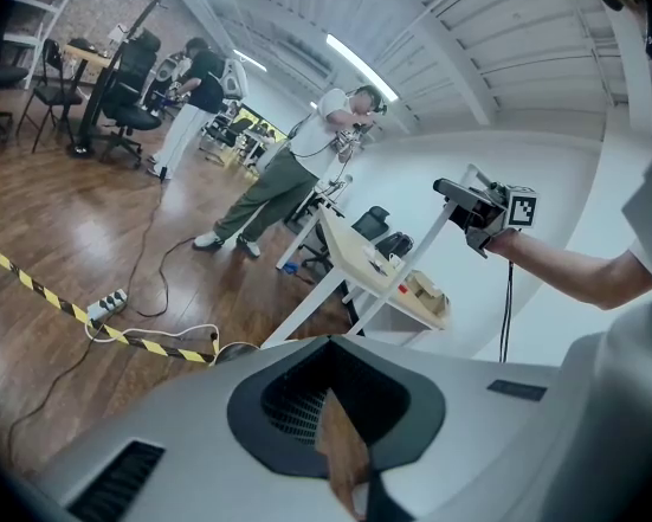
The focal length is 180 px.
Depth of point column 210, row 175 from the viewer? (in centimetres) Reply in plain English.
Point column 210, row 175 has a depth from the camera of 213.6 centimetres.

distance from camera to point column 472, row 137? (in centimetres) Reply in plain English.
In this image, the depth of point column 472, row 137 is roughly 149.9 centimetres.

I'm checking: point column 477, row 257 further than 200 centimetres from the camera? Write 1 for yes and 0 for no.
0

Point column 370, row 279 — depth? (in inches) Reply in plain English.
In this image, the depth of point column 370, row 279 is roughly 30.1 inches.

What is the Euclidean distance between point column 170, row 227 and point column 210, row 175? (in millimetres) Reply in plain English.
From point column 170, row 227 to point column 210, row 175 it is 1526 millimetres.

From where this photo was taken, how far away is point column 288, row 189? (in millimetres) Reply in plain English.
Point column 288, row 189 sits 1275 millimetres from the camera.

